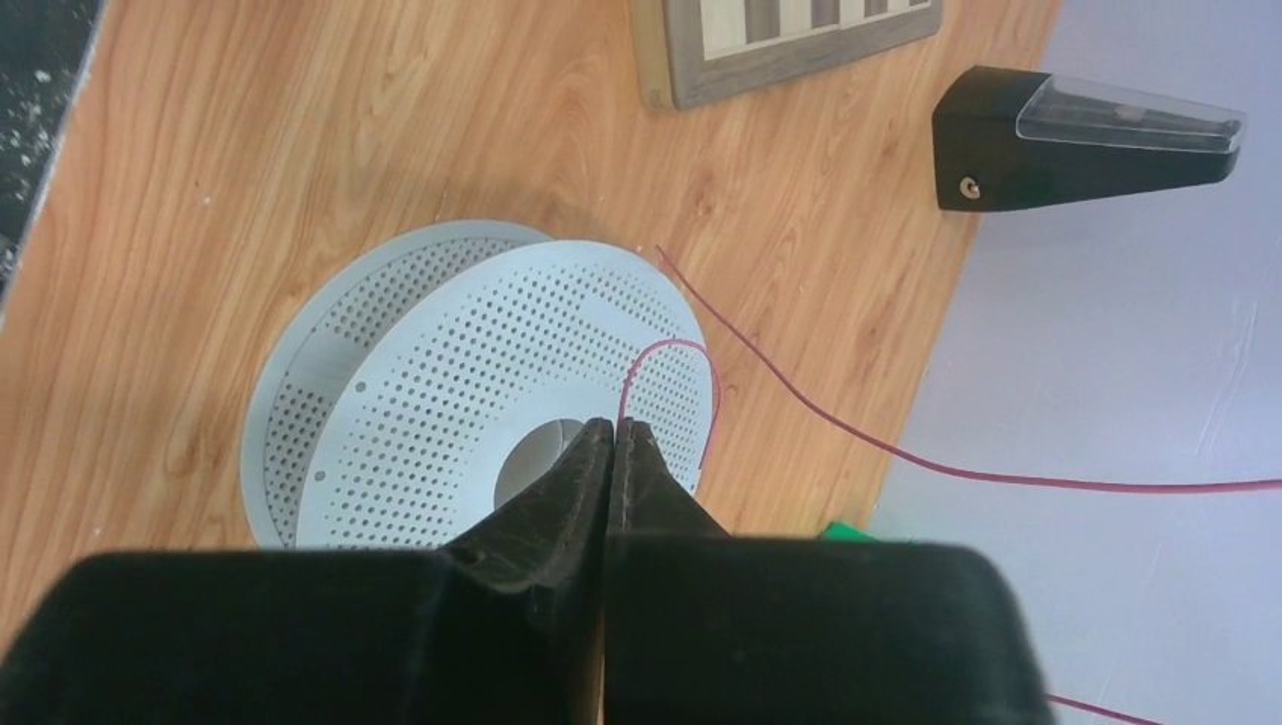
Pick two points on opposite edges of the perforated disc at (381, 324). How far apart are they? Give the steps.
Real size: about 14.0 cm
Endpoints: (242, 491), (469, 220)
Size in the image = sqrt((469 - 242)^2 + (491 - 220)^2) = 354 px
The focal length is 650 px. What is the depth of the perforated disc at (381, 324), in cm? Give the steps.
Depth = focal length * real size / size in the image = 650 * 14.0 / 354 = 25.7 cm
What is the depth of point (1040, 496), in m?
0.609
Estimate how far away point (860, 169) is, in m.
0.497
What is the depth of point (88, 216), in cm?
19.5
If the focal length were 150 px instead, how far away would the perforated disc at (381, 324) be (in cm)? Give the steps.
Depth = focal length * real size / size in the image = 150 * 14.0 / 354 = 5.9 cm
